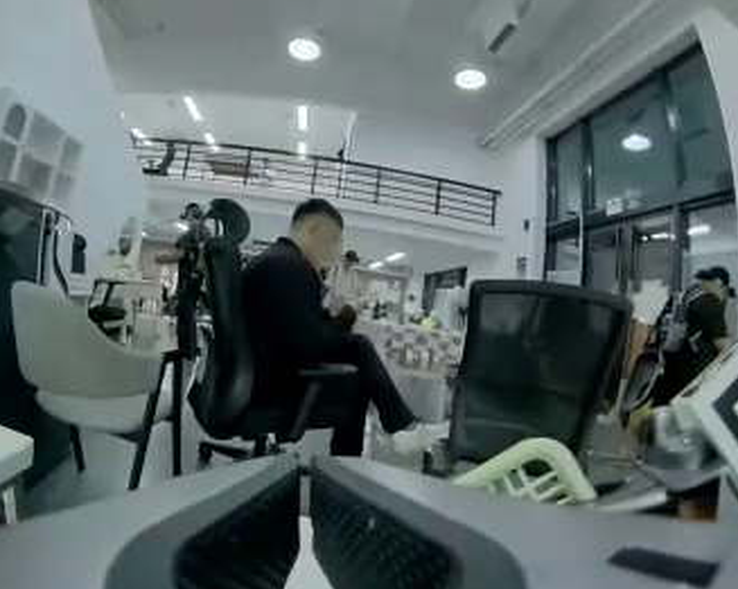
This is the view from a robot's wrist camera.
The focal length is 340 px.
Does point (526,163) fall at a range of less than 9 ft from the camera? No.
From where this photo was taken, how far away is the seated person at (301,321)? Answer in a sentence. The photo places the seated person at (301,321) at a depth of 3.5 ft.
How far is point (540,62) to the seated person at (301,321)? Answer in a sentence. The 3D distance between point (540,62) and the seated person at (301,321) comes to 21.6 ft.
